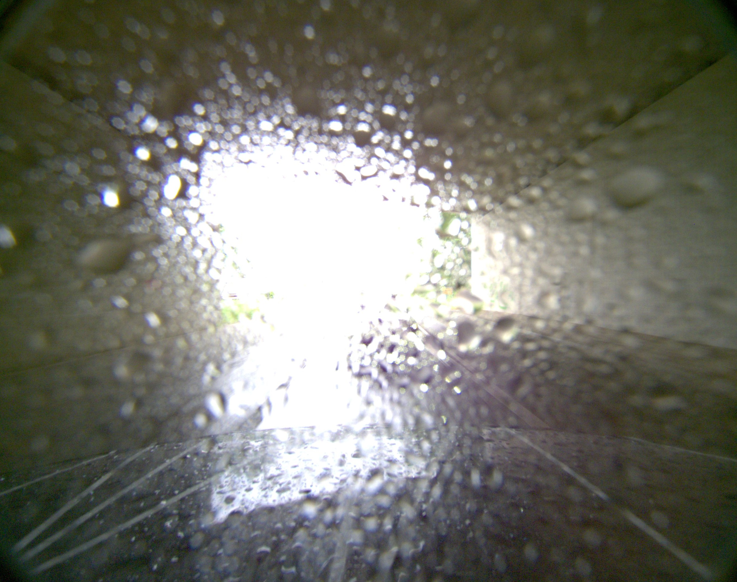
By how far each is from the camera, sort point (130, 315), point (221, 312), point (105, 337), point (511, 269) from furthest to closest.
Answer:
point (511, 269) > point (221, 312) > point (130, 315) > point (105, 337)

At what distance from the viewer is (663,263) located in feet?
22.1

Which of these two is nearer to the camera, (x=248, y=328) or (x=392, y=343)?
(x=392, y=343)

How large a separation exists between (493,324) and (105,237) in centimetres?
1298

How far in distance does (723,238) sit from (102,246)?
1401 centimetres

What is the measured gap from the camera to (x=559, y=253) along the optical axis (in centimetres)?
1056

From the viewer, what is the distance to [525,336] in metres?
8.59

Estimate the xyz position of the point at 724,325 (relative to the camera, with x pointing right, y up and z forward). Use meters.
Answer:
(7.62, -0.68, 5.57)

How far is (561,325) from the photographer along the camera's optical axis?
10.2 meters

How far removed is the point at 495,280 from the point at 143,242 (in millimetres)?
16864

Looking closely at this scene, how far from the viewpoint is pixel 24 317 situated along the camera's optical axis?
15.7ft

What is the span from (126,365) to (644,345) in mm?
12516

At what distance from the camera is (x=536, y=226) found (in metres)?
12.0

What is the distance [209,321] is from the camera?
10.1m

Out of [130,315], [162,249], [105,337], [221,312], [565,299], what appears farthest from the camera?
[221,312]

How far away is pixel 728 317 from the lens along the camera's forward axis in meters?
5.51

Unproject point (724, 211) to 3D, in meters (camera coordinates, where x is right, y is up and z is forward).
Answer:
(7.59, 1.78, 5.55)

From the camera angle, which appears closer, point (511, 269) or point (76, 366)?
point (76, 366)

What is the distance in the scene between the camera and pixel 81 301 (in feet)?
18.8

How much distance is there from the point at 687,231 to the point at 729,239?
0.83 meters

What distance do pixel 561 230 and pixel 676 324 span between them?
5.14 meters

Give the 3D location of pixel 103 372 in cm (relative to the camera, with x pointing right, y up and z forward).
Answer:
(-528, -157, 512)

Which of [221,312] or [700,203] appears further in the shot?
[221,312]
